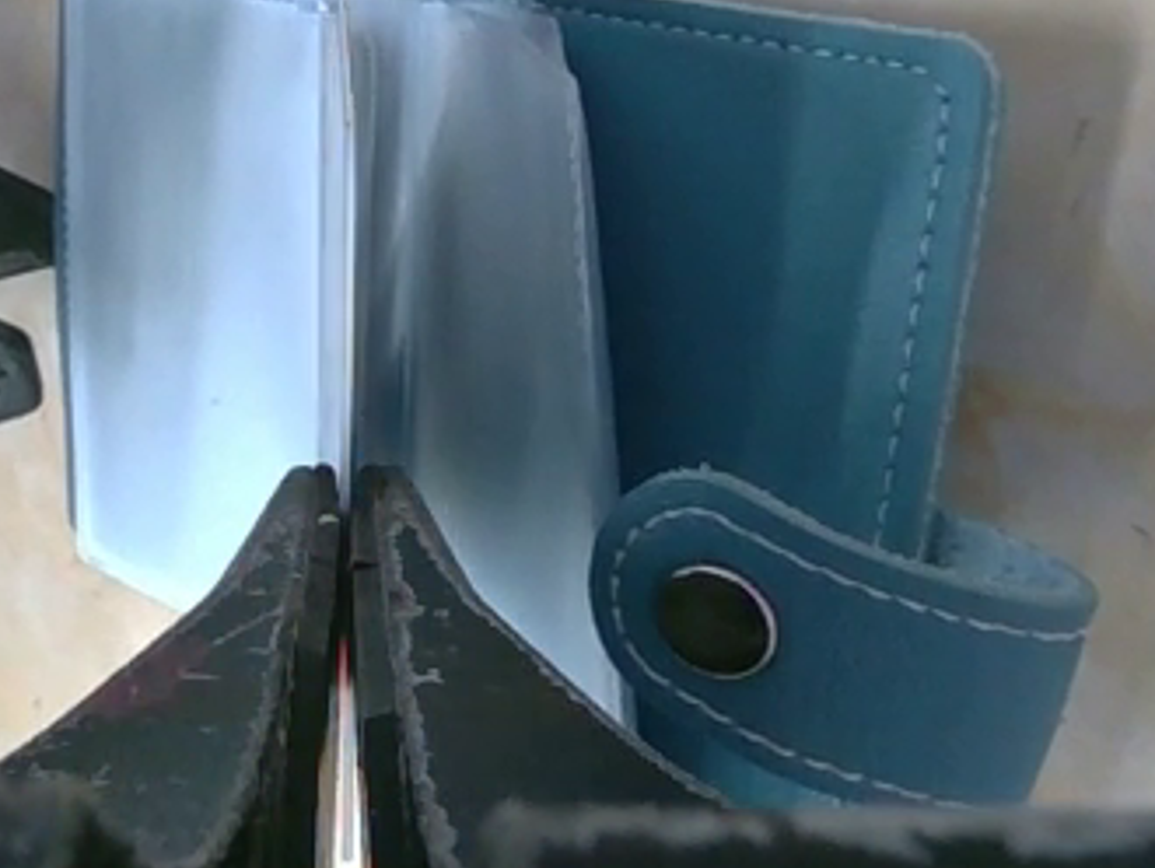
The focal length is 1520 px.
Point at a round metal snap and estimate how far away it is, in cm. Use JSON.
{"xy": [715, 617], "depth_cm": 13.9}
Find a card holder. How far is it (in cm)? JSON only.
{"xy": [841, 628], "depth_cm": 13.4}
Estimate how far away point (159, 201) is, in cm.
21.3
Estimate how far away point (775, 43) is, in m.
0.147
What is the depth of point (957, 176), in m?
0.136
